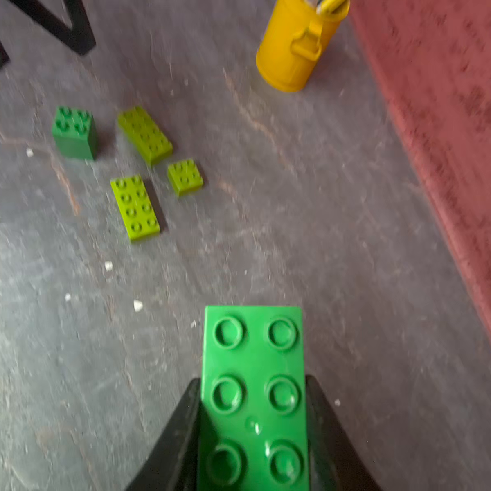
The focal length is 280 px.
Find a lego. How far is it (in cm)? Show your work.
Position in the image: (254, 433)
Opposite edges: (201, 398), (304, 398)
Size in the image = 304 − 201 = 103 px
True size ≈ 3.0 cm
Distance from the camera = focal length × true size / size in the image = 280 × 3.0 / 103 = 8.2 cm
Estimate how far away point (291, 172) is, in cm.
39.4
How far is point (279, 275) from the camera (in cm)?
33.8
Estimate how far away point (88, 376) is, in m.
0.249
